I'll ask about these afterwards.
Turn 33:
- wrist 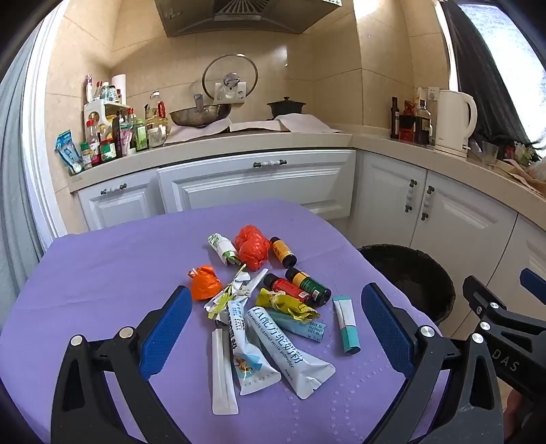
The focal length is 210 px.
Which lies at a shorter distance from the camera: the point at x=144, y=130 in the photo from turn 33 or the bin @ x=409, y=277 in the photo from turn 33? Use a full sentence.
In the depth comparison of the point at x=144, y=130 in the photo from turn 33 and the bin @ x=409, y=277 in the photo from turn 33, the closer one is the bin @ x=409, y=277 in the photo from turn 33.
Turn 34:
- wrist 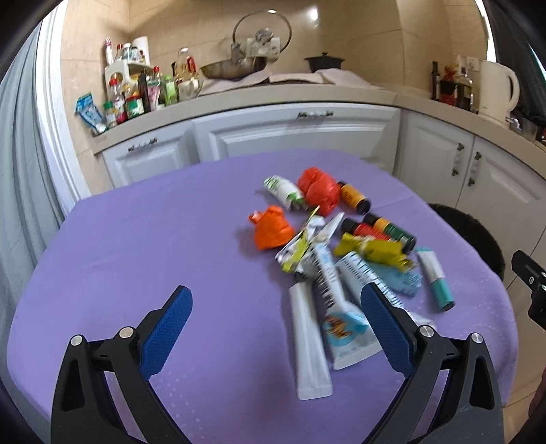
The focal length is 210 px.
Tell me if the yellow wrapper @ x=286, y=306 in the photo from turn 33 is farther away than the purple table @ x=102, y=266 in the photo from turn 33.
Nope.
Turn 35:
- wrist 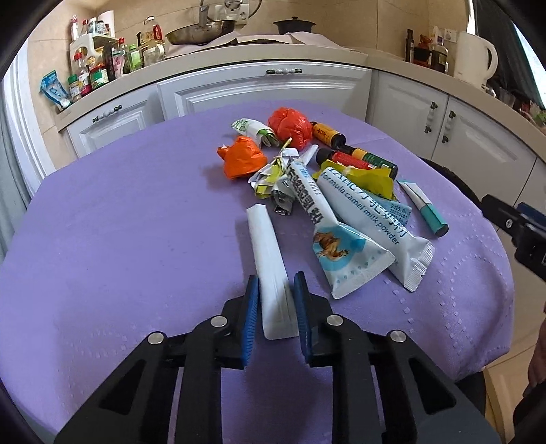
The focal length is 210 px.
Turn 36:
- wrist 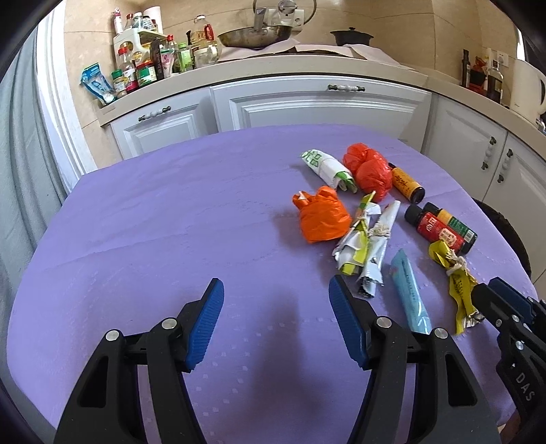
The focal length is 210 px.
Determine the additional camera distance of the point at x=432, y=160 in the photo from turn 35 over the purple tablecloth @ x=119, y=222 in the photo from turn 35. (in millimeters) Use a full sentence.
The depth gap between the purple tablecloth @ x=119, y=222 in the photo from turn 35 and the farther point at x=432, y=160 in the photo from turn 35 is 373 mm.
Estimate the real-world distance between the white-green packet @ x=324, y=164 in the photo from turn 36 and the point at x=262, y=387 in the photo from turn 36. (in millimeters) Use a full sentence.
Going straight from the white-green packet @ x=324, y=164 in the photo from turn 36 to the point at x=262, y=387 in the photo from turn 36 covers 223 mm.
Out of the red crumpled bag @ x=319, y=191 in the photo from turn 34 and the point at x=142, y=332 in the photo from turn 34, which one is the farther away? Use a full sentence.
Between the red crumpled bag @ x=319, y=191 in the photo from turn 34 and the point at x=142, y=332 in the photo from turn 34, the more distant from the lens is the red crumpled bag @ x=319, y=191 in the photo from turn 34.
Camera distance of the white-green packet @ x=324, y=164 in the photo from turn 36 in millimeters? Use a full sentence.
Looking through the camera, the white-green packet @ x=324, y=164 in the photo from turn 36 is about 228 mm away.
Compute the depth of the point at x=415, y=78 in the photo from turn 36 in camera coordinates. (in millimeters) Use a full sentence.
From where the picture was taken, the point at x=415, y=78 in the photo from turn 36 is about 477 mm away.
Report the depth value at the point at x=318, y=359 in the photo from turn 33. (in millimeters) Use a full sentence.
Relative to the camera, the point at x=318, y=359 in the photo from turn 33 sits at a depth of 165 mm.
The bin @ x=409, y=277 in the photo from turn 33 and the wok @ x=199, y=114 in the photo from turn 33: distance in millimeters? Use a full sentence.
The distance separating the bin @ x=409, y=277 in the photo from turn 33 and the wok @ x=199, y=114 in the photo from turn 33 is roughly 948 mm.
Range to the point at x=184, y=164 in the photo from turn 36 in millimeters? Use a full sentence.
The point at x=184, y=164 in the photo from turn 36 is at a depth of 314 mm.
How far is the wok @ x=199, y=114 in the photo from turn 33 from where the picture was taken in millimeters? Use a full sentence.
The camera sees the wok @ x=199, y=114 in the photo from turn 33 at a depth of 745 mm.
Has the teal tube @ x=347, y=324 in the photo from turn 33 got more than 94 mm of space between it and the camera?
Yep.
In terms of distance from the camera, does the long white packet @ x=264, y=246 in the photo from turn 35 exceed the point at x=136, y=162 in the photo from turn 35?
Nope.
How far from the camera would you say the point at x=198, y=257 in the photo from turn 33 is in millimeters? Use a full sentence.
The point at x=198, y=257 in the photo from turn 33 appears at a camera distance of 339 mm.
